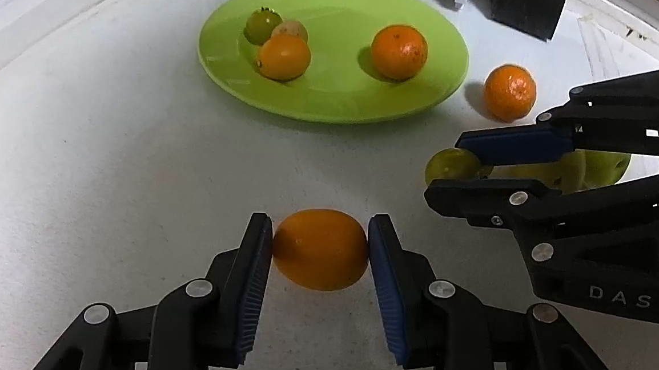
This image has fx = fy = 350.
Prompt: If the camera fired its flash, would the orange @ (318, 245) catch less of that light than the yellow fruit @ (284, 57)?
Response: no

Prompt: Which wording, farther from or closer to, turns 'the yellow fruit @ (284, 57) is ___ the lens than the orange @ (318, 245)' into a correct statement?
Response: farther from

